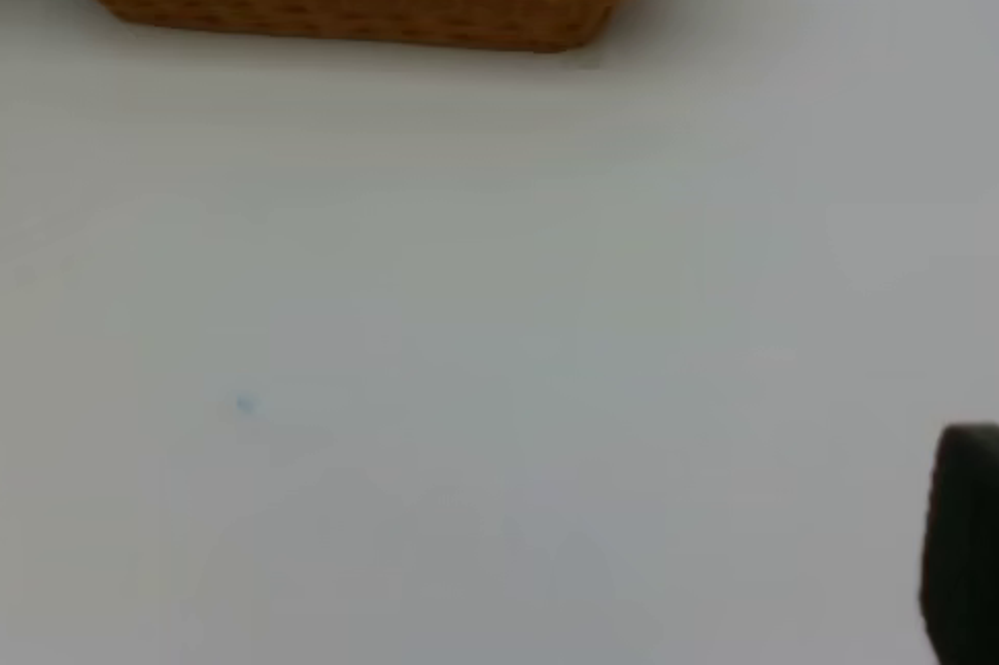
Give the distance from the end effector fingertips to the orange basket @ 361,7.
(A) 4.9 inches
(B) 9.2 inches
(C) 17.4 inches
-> (C)
